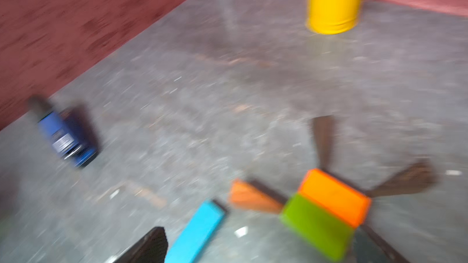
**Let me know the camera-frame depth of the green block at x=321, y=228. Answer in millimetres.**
183 mm

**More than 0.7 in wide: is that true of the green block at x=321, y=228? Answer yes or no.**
Yes

